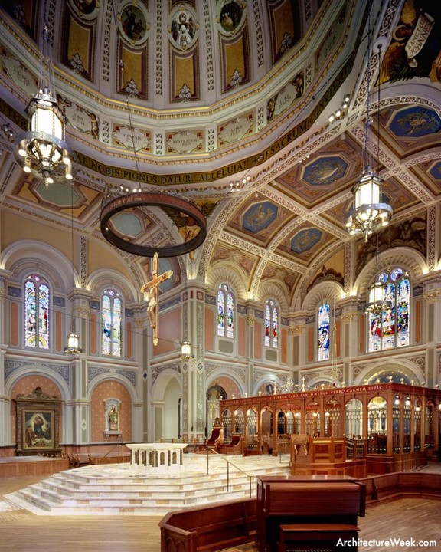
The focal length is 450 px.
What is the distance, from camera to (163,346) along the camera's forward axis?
19.0 metres

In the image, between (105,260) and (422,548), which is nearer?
(422,548)

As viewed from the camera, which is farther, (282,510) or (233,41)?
(233,41)

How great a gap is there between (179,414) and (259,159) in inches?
466

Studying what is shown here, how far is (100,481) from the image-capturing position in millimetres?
8797

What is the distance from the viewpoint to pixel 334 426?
1709 cm

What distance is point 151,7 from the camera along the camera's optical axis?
15.4 metres

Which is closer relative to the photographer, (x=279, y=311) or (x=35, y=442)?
(x=35, y=442)

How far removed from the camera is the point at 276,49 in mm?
14422

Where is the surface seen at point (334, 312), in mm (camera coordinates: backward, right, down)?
(-20672, 5272, 1675)

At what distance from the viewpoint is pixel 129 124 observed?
15.7 meters

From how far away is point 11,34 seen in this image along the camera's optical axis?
12555 mm

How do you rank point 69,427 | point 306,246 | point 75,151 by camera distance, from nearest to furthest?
point 75,151
point 69,427
point 306,246

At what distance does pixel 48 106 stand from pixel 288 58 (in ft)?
33.5

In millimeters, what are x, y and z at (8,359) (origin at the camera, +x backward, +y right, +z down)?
(-15867, -7484, 2937)

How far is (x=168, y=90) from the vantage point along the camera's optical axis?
1619 centimetres

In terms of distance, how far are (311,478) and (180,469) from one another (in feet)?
18.4

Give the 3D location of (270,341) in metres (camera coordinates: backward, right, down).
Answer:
(-21.39, 2.39, 3.12)

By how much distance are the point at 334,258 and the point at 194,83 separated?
10.1 meters

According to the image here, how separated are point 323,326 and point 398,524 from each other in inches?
582

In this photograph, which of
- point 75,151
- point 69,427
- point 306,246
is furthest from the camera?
point 306,246

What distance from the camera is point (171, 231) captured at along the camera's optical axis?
17531mm

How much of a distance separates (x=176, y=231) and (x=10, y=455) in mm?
9766
